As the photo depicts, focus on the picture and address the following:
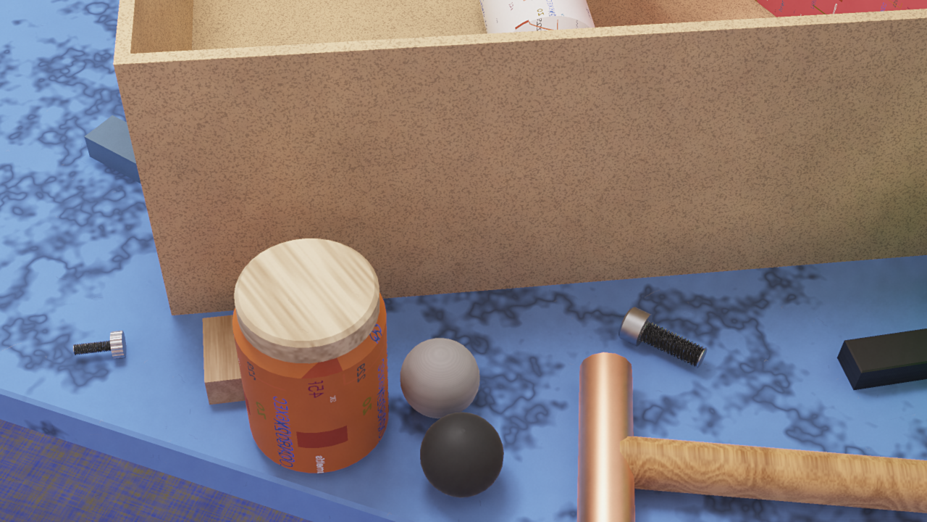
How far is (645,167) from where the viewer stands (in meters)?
0.614

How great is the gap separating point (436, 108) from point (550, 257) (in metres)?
0.128

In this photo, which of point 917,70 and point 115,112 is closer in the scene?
point 917,70

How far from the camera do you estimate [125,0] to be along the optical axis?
1.824 ft

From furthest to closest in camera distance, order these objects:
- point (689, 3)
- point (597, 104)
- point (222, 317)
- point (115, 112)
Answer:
1. point (689, 3)
2. point (115, 112)
3. point (222, 317)
4. point (597, 104)

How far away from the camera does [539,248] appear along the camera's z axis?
649mm

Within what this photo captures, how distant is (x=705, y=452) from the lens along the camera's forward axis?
1.873 feet

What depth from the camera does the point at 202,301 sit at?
25.39 inches

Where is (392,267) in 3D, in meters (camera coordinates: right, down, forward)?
(-0.038, 0.003, 0.645)

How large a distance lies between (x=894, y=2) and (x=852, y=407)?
0.273 meters

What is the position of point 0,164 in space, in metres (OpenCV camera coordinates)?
(-0.278, -0.058, 0.725)

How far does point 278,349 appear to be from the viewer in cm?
51.6

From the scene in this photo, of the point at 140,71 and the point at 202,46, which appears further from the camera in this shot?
the point at 202,46

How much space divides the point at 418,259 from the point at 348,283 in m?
0.112

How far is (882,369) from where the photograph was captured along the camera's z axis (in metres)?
0.620

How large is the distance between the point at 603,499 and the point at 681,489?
45 mm

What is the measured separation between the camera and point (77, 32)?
31.98 inches
